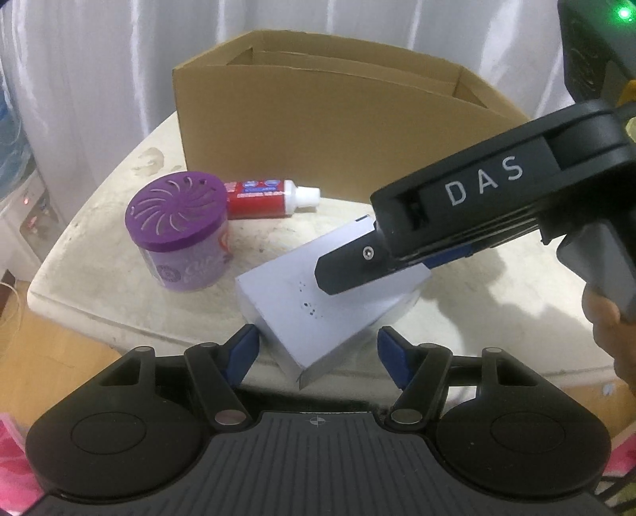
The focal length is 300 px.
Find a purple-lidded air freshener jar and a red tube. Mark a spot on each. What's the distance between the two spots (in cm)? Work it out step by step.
Purple-lidded air freshener jar: at (179, 230), depth: about 14.2 cm
Red tube: at (262, 195), depth: about 20.5 cm
Difference in the image plane: about 4.7 cm
Depth difference = 20.5 - 14.2 = 6.3 cm
Straight-line distance = sqrt(difference in the image plane^2 + depth difference^2) = sqrt(4.7^2 + 6.3^2) = 7.9 cm
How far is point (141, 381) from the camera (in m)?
0.070
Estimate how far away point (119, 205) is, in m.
0.213
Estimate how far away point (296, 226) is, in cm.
21.6
